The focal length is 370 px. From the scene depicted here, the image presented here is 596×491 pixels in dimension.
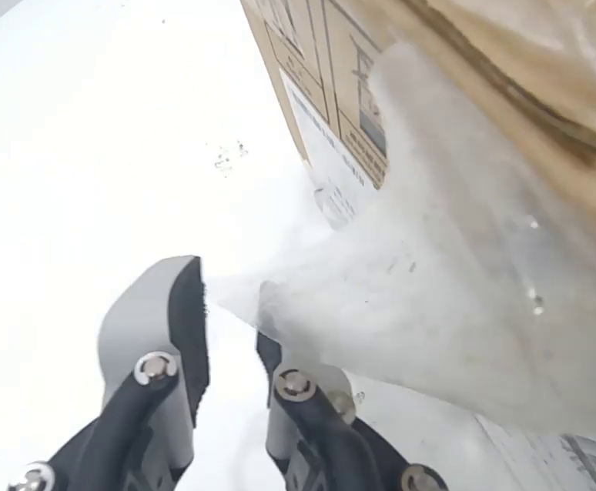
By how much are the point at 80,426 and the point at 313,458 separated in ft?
0.702

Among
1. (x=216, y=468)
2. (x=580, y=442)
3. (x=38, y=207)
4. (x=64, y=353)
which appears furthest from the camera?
(x=38, y=207)

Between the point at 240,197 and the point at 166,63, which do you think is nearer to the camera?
the point at 240,197

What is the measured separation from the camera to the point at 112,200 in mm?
253

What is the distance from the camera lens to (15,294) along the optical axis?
248mm

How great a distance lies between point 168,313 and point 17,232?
0.256 metres

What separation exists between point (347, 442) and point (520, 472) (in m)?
0.127

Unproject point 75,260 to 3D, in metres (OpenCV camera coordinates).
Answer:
(-0.161, 0.009, 0.246)

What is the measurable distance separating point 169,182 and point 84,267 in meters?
0.087

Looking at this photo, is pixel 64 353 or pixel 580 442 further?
pixel 64 353

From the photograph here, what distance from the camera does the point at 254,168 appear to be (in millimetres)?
239

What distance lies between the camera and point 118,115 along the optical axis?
0.274 metres

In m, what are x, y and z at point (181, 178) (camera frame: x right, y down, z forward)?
(-0.079, -0.046, 0.248)

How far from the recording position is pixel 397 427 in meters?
0.185

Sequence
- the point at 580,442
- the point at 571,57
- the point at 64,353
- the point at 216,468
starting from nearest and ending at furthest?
the point at 571,57 < the point at 580,442 < the point at 216,468 < the point at 64,353

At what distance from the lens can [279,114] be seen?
0.247m

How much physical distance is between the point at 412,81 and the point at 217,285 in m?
0.179

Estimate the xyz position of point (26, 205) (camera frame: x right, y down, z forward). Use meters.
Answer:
(-0.220, -0.036, 0.269)

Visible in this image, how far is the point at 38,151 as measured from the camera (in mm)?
281

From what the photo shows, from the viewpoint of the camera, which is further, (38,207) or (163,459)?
(38,207)

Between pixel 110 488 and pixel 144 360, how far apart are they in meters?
0.031

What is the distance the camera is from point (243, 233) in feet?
0.749

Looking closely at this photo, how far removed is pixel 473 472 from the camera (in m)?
0.175
